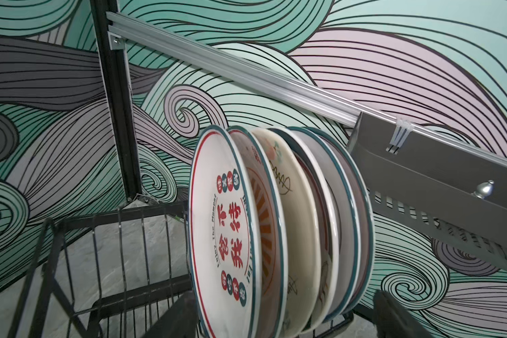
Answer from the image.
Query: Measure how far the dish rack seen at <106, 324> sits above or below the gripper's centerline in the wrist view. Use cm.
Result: Down by 29.0cm.
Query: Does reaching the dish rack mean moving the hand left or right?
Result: Left.
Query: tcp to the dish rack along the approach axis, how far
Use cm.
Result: 16.9cm.
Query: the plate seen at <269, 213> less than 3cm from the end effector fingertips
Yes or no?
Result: No.
